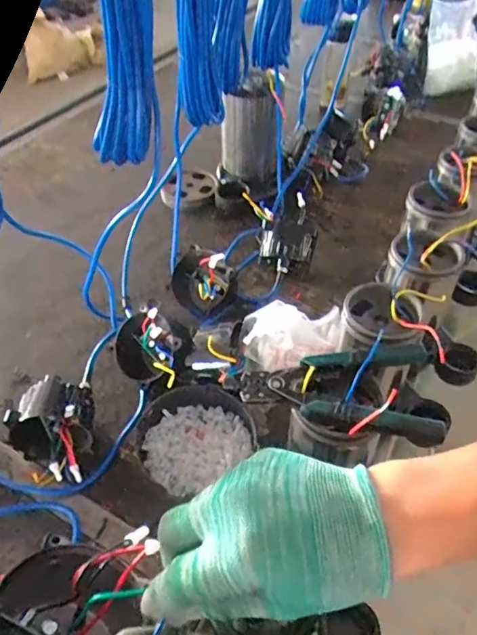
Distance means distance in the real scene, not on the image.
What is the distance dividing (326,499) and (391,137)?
1.127 meters

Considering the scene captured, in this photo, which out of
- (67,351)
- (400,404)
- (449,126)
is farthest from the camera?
(449,126)

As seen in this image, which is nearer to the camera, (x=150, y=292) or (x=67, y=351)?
(x=67, y=351)

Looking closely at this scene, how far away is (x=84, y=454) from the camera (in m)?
0.623

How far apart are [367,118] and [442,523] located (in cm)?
113.6

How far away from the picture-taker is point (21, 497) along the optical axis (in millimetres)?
604

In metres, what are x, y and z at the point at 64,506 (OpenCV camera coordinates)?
(-0.206, 0.222, 0.601)

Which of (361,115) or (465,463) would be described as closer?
(465,463)

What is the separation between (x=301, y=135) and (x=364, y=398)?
2.193 feet

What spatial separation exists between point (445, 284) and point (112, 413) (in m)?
0.462

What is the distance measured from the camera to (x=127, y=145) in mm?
571

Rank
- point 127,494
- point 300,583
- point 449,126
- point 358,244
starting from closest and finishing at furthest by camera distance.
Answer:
point 300,583, point 127,494, point 358,244, point 449,126

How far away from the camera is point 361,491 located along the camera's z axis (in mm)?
289

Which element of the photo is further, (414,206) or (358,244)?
(358,244)

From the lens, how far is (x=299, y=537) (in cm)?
26.2

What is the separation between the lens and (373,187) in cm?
105.8

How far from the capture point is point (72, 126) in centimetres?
127.2

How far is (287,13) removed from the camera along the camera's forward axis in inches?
29.14

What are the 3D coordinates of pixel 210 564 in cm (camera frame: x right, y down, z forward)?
(-1.5, 12.9, 26.7)

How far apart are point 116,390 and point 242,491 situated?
46.6cm

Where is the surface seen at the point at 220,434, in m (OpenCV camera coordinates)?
(-0.023, 0.149, 0.650)

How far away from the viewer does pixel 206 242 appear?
98.0 centimetres

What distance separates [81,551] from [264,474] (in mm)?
164
